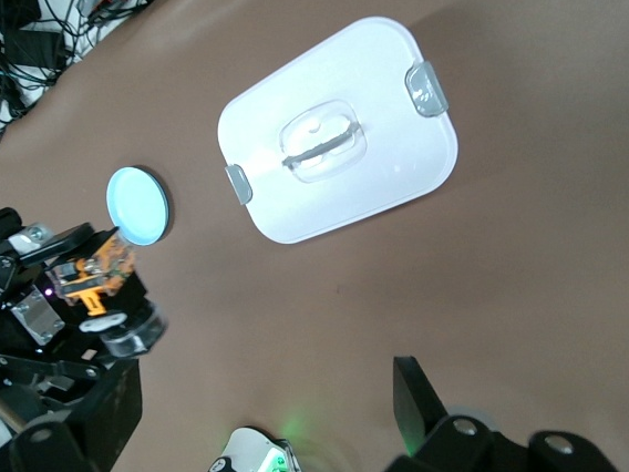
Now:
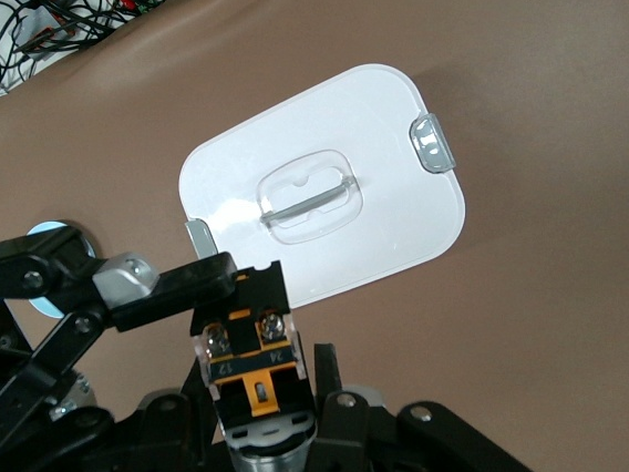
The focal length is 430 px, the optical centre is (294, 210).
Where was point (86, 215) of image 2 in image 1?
[155, 161]
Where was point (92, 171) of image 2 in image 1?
[155, 123]
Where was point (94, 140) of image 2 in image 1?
[153, 95]
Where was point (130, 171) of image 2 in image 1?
[184, 121]
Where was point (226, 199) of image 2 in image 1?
[255, 147]
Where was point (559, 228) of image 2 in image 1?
[568, 158]
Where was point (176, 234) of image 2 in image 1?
[226, 174]
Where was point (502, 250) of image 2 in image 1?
[511, 181]
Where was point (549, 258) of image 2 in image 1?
[557, 187]
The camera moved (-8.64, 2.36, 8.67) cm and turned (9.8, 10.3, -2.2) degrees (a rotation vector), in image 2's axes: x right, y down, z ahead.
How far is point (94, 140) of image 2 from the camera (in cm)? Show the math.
Match in image 1: (153, 95)
Lens distortion: small
Without the rotation = (153, 95) rotated by (-9.8, -10.3, 2.2) degrees = (71, 158)
Shift in x = 71 − 94 = -23 px
Pixels from centre = 71 − 294 = -223 px
Depth = (focal length × move right − pixels from centre × move ahead) / shift = (430 × (-8.64) − (-223) × 8.67) / (-23) = (-3715.2 − (-1933.41)) / (-23) = -1781.79 / (-23) = 77.5 cm
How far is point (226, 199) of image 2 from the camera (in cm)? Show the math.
Match in image 1: (255, 147)
Lens distortion: small
Without the rotation = (255, 147) rotated by (-9.8, -10.3, 2.2) degrees = (177, 217)
Shift in x = 177 − 226 = -49 px
Pixels from centre = 177 − 294 = -117 px
Depth = (focal length × move right − pixels from centre × move ahead) / shift = (430 × (-8.64) − (-117) × 8.67) / (-49) = (-3715.2 − (-1014.39)) / (-49) = -2700.81 / (-49) = 55.1 cm
